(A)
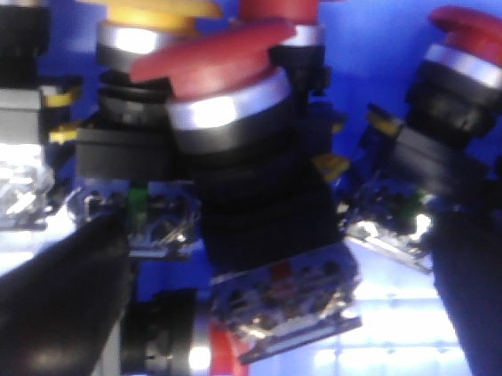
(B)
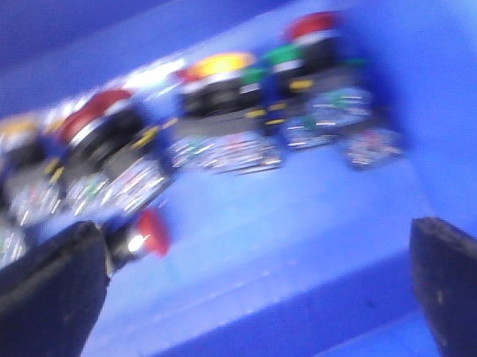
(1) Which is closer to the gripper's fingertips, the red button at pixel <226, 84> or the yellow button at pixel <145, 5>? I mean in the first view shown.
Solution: The red button
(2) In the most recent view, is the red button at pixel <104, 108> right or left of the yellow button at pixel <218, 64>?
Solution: Left
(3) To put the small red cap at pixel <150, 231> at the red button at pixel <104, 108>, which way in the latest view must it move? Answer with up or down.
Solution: Up
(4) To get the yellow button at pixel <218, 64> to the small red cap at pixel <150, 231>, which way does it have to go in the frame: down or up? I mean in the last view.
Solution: Down
